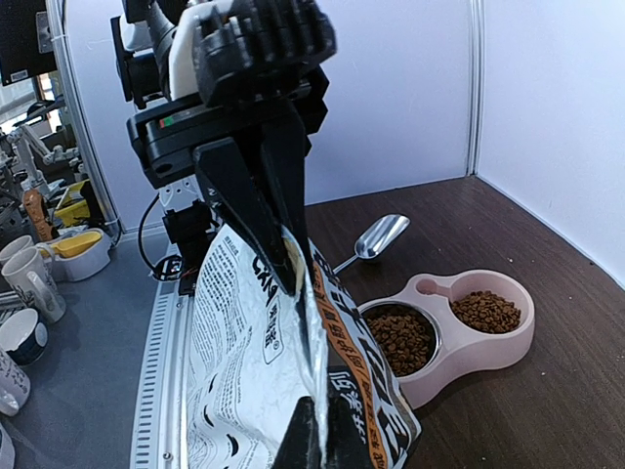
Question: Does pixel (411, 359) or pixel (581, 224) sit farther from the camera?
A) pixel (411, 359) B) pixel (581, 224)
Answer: B

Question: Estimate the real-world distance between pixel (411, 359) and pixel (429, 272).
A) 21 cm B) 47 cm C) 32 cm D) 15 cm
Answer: A

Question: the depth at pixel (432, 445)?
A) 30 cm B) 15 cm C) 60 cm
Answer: A

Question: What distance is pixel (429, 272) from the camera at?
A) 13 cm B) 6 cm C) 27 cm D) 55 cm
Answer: D

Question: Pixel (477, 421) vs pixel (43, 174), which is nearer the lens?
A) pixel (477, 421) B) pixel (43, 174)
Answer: A

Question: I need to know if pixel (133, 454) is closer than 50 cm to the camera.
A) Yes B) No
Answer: A

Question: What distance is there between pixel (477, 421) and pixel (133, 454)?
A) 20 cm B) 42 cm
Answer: B

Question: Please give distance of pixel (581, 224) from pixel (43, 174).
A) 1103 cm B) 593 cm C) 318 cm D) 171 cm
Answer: D

